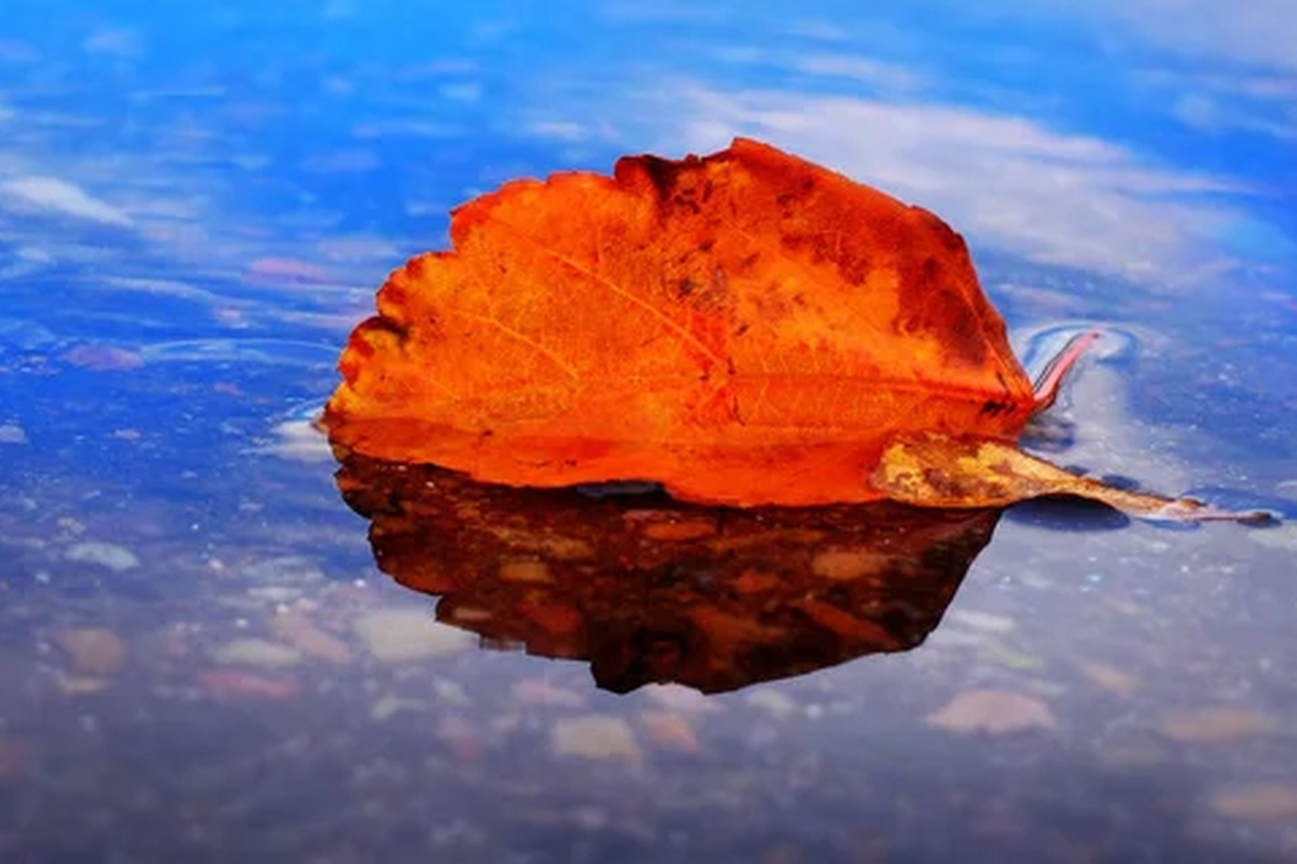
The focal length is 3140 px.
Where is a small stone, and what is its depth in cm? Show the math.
Pixel: (992, 713)
Edge pixels: (927, 719), (1054, 716)
Apparent span = √((1054 - 927)² + (719 - 716)²) = 127 px
Actual span ≈ 1.1 cm
Depth = focal length × actual span / apparent span = 3140 × 1.1 / 127 = 27.2 cm
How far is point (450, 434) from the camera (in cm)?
31.9
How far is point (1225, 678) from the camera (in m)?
0.280
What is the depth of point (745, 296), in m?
0.324
